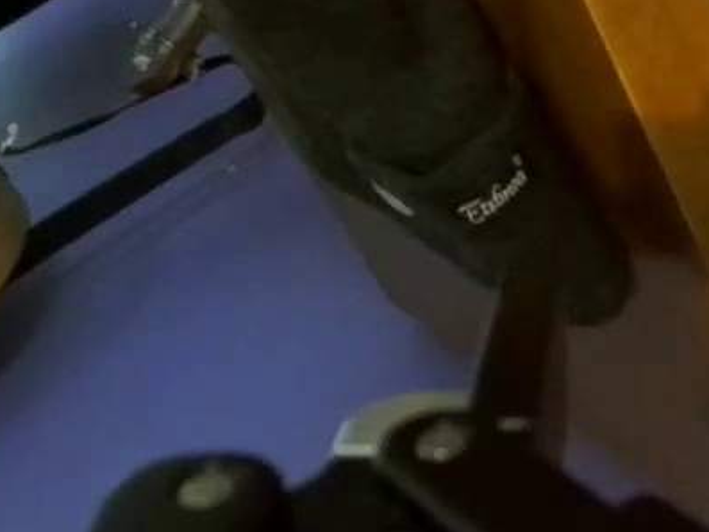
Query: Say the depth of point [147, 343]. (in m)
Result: 0.857 m
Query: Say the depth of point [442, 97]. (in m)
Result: 0.338 m
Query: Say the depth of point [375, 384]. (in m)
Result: 0.707 m
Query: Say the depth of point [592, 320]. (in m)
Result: 0.371 m
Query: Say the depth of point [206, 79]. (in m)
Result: 1.023 m
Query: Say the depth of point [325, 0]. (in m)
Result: 0.339 m
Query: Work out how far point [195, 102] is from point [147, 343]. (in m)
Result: 0.232 m
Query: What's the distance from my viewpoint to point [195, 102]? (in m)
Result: 1.018 m
